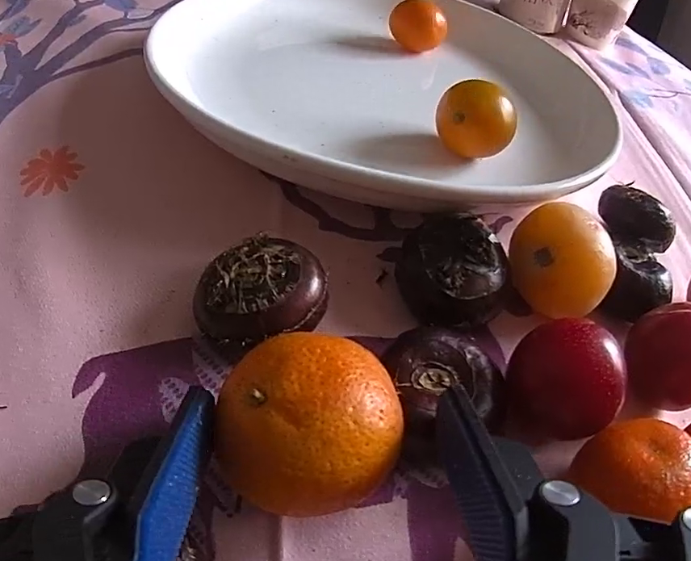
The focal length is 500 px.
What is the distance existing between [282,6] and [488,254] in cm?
23.9

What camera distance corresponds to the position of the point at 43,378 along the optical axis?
0.440 feet

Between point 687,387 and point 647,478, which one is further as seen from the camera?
point 687,387

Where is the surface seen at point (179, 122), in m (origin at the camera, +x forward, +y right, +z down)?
(0.222, -0.080, -0.077)

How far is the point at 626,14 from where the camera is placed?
365 mm

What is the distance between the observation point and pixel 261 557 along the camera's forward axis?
114 mm

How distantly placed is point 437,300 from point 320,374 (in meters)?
0.064

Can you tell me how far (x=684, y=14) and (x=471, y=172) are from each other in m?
1.600

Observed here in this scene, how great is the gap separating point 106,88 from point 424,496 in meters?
0.251

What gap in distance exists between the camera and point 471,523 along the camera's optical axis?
0.288 ft

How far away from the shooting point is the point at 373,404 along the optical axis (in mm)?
107

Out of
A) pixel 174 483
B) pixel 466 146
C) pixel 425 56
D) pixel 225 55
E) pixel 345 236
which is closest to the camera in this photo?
pixel 174 483

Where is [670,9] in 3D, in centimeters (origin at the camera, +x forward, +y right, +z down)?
(118.1, 107.2, -87.3)

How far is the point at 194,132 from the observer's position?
21.8 cm

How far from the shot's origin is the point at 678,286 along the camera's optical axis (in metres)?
0.205

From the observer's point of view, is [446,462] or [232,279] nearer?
[446,462]

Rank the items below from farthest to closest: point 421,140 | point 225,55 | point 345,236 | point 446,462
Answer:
point 225,55 > point 421,140 > point 345,236 > point 446,462

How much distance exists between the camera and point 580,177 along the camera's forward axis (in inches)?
6.97

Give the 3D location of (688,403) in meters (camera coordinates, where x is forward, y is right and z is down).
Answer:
(0.143, 0.123, 0.044)

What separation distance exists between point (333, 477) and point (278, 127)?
168 millimetres

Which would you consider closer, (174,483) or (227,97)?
(174,483)

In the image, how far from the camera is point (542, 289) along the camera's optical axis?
167 millimetres
